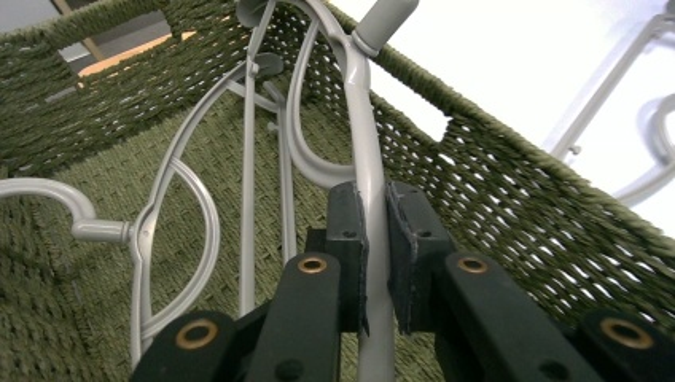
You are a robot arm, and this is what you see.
Question: Pixel (366,207) — depth?
a: 64 mm
b: 37 mm
c: 187 mm
d: 109 mm
Answer: d

Question: What's the as-the-crow-flies distance from pixel (366,207) to pixel (129,303)?
a: 149 mm
b: 307 mm
c: 214 mm
d: 442 mm
Answer: c

Question: What's the depth to pixel (607,366)?
a: 52 mm
b: 82 mm
Answer: a

Question: What's the depth of pixel (618,75) in this frame?
a: 2033 mm
b: 666 mm
c: 381 mm
d: 1164 mm
Answer: c

Question: Which is farther from the spot the photo was taken from, pixel (416,355) or pixel (51,116)?
a: pixel (51,116)
b: pixel (416,355)
Answer: a

Question: How far is pixel (32,233) located from pixel (51,116)?
a: 90 mm
b: 162 mm
Answer: a

Question: I'm wondering how far pixel (618,75) is from pixel (607,366).
a: 280 mm
b: 173 mm
c: 739 mm
d: 455 mm
Answer: d

